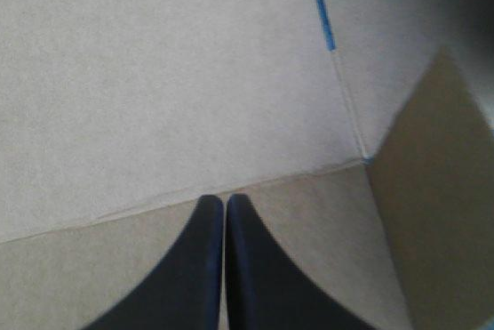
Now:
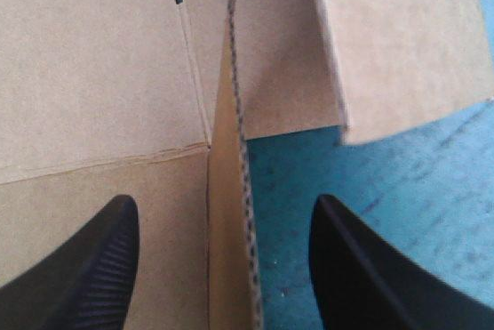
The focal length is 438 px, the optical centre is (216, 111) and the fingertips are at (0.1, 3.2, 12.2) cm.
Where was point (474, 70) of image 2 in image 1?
out of view
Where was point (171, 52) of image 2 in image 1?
[326, 88]
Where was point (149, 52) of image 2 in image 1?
[307, 89]
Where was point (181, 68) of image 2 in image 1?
[336, 99]
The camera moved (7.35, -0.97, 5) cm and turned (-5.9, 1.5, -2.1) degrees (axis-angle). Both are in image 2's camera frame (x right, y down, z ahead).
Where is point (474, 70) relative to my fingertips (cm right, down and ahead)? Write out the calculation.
In image 1: out of view, so can't triangulate
Depth by eye: about 11.6 cm
Right of the camera = (x - centre x) * depth / focal length = (474 - 216) * 11.6 / 438 = 6.8 cm
Down from the camera = (y - centre y) * depth / focal length = (70 - 111) * 11.6 / 438 = -1.1 cm
From the fingertips = (right, down, depth) - fingertips = (6.8, -1.1, 11.6) - (0.1, 3.2, 12.2) = (6.7, -4.3, -0.6) cm
Between the fingers? no
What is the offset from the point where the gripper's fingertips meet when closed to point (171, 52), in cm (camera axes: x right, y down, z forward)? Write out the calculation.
In image 1: (326, 88)
Lens distortion: small
Without the rotation = (326, 88) rotated by (5.9, -1.5, 2.1) degrees = (317, 47)
Shift in x = 317 - 171 = 146 px
Pixels from centre = 317 - 216 = 101 px
Depth = (focal length * move right - pixels from centre * move ahead) / shift = (438 * 7.35 - 101 * 5) / 146 = (3219.3 - 505) / 146 = 2714.3 / 146 = 18.6 cm
Right of the camera = (x - centre x) * depth / focal length = (171 - 216) * 18.6 / 438 = -1.9 cm
Down from the camera = (y - centre y) * depth / focal length = (52 - 111) * 18.6 / 438 = -2.5 cm
From the fingertips = (right, down, depth) - fingertips = (-1.9, -2.5, 18.6) - (0.1, 3.2, 12.2) = (-2.0, -5.7, 6.4) cm
Between the fingers? no
